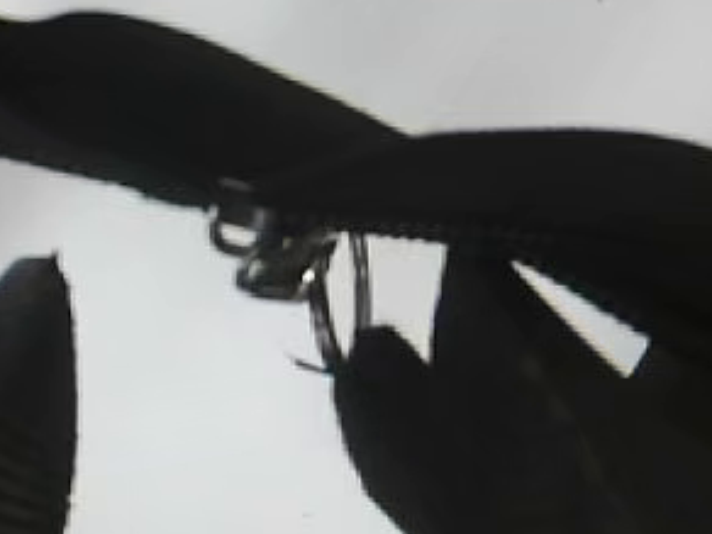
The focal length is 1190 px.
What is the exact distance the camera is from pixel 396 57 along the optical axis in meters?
0.346

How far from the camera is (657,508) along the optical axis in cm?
8.0

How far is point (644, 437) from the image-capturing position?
0.289 ft

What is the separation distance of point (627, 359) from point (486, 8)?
10.3 cm

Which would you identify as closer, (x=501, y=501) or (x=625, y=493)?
(x=625, y=493)

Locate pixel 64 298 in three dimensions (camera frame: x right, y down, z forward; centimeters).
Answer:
(-2.7, 0.3, 11.0)

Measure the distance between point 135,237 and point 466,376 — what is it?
29.1cm

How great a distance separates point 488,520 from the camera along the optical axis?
0.347 feet

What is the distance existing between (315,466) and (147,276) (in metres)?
0.084

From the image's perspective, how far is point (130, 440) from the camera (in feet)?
1.251

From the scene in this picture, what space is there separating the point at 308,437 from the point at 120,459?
71 millimetres

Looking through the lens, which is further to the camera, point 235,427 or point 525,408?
point 235,427

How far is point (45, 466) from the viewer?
0.106 m

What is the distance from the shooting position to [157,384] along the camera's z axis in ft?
1.240

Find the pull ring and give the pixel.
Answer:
(318, 291)

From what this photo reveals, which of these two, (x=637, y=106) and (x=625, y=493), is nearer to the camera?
(x=625, y=493)

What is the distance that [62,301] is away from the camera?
10.8 centimetres

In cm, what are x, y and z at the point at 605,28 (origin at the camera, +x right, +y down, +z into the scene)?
(6.6, -6.3, 31.4)
